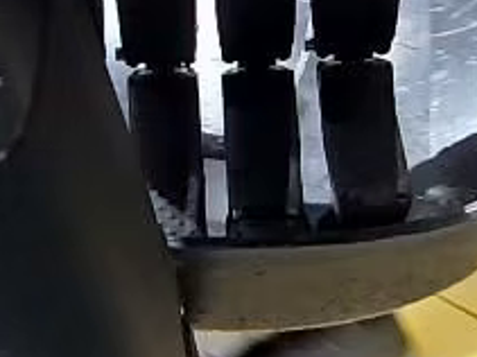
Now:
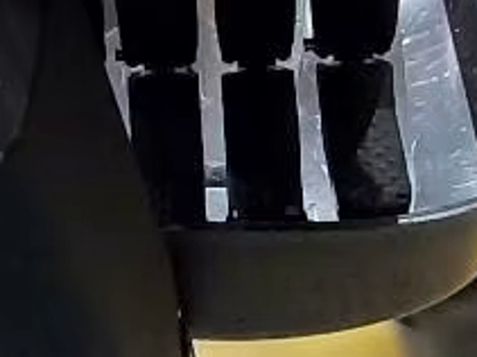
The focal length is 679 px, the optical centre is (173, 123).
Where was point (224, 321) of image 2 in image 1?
on the gripper
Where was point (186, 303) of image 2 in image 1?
on the gripper
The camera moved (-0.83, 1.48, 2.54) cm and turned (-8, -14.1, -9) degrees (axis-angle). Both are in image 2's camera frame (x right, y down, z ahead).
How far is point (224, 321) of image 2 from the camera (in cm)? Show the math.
Match in image 1: it moves with the camera, so can't triangulate
Depth ≈ 11.5 cm
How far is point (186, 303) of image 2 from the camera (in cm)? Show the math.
Match in image 1: it moves with the camera, so can't triangulate
Depth ≈ 11.3 cm
